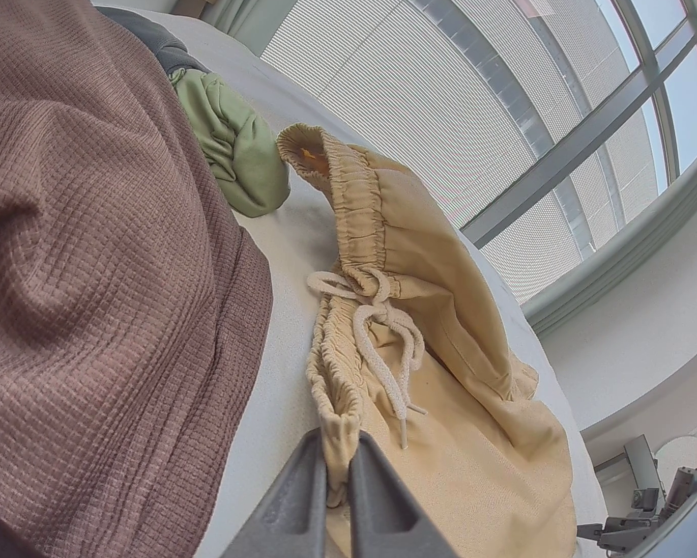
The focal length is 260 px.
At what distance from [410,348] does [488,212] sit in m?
1.49

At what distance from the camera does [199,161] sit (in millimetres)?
129

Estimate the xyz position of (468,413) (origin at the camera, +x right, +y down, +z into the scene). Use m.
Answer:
(0.094, 0.102, 0.179)

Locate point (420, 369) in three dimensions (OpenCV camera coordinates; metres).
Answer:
(0.050, 0.061, 0.172)

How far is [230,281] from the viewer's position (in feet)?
0.37

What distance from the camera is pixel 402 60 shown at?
911 mm

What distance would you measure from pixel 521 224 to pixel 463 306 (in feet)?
4.92

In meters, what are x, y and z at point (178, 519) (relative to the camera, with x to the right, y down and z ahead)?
(-0.045, 0.064, 0.045)

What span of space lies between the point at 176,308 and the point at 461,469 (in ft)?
0.59

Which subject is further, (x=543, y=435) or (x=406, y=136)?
(x=406, y=136)

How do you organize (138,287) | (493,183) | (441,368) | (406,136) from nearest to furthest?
(138,287) < (441,368) < (406,136) < (493,183)

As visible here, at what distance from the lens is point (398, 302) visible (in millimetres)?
182

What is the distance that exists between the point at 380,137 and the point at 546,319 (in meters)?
1.66

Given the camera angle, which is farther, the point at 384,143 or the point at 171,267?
the point at 384,143

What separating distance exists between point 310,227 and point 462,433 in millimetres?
194

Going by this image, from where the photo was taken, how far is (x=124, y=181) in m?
0.07

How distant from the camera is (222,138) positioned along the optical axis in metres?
0.15

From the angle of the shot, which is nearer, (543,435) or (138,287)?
(138,287)

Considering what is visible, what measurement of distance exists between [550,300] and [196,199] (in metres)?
2.03

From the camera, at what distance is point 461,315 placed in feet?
0.58

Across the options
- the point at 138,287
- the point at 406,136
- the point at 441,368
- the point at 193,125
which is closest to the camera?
the point at 138,287

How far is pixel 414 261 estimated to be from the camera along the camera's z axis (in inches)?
6.73

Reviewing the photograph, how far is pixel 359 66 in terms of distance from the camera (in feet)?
3.02
